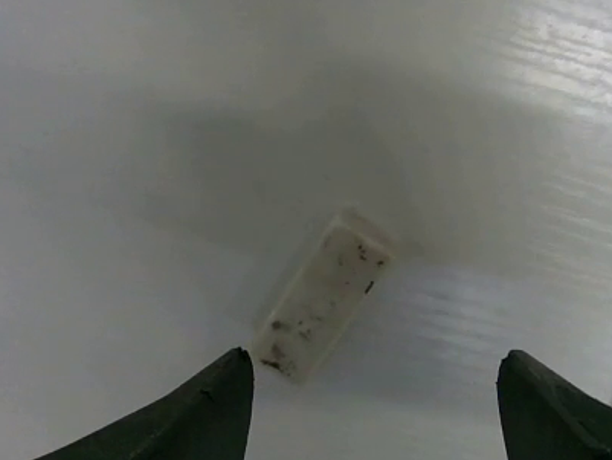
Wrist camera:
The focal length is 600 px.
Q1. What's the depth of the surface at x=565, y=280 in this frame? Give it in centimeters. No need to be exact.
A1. Maybe 16 cm.

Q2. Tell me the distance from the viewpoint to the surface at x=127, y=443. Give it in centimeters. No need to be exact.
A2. That's 9 cm.

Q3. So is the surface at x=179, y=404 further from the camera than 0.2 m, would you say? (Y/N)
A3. N.

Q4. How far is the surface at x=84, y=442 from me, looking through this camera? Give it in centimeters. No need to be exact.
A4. Somewhere near 9 cm.

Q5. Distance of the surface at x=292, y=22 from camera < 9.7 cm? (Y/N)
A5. N.

